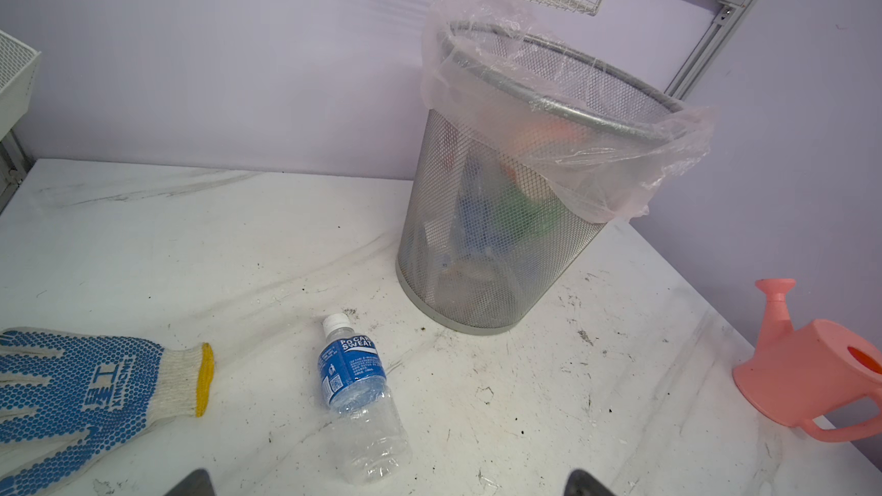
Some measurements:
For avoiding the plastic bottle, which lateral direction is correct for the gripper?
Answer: right
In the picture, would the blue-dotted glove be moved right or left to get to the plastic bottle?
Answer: right
